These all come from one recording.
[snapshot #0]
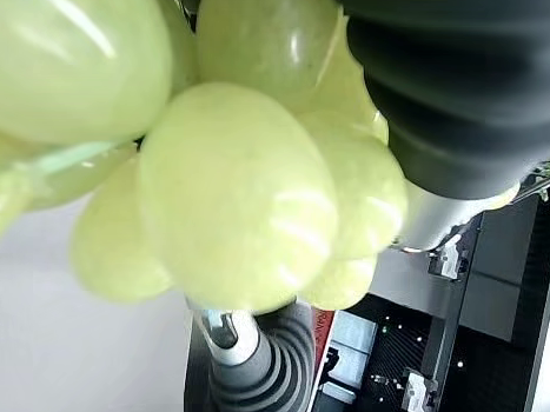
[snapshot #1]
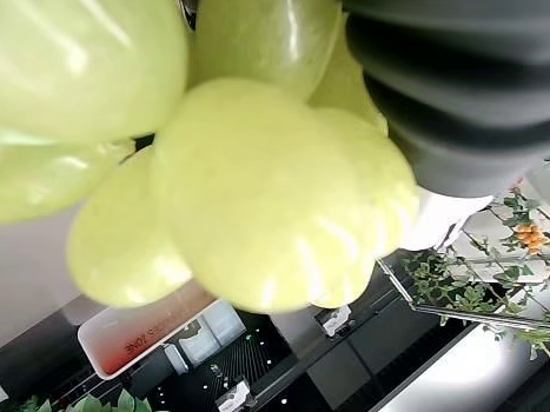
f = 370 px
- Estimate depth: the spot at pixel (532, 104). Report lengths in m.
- about 0.067 m
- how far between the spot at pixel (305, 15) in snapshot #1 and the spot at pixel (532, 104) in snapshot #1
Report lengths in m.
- about 0.044 m
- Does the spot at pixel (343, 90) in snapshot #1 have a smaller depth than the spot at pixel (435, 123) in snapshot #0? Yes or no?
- no
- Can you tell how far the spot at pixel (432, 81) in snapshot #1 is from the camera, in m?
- about 0.070 m
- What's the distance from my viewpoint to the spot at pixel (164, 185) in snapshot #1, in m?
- about 0.066 m
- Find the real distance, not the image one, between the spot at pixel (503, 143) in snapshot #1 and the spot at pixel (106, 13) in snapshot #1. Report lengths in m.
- about 0.076 m
